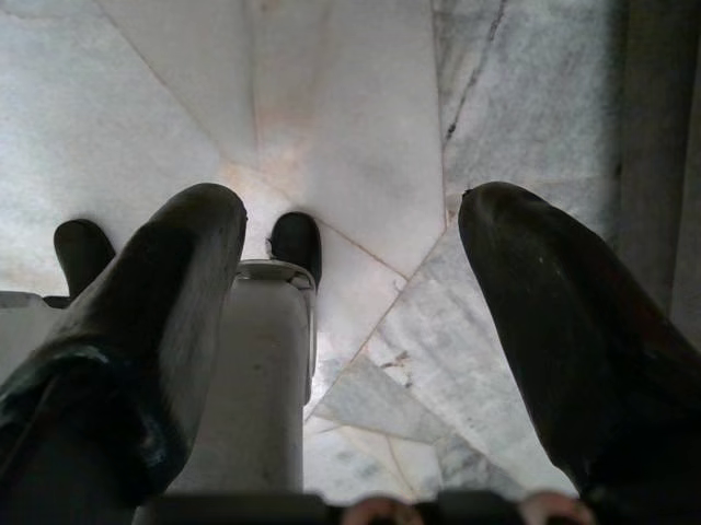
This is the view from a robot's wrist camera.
The spot at (532, 179) lies at roughly 62 cm from the camera.
The spot at (670, 328) lies at roughly 6 cm from the camera.
The spot at (435, 59) lies at roughly 58 cm from the camera.
The spot at (233, 88) lies at roughly 57 cm from the camera.
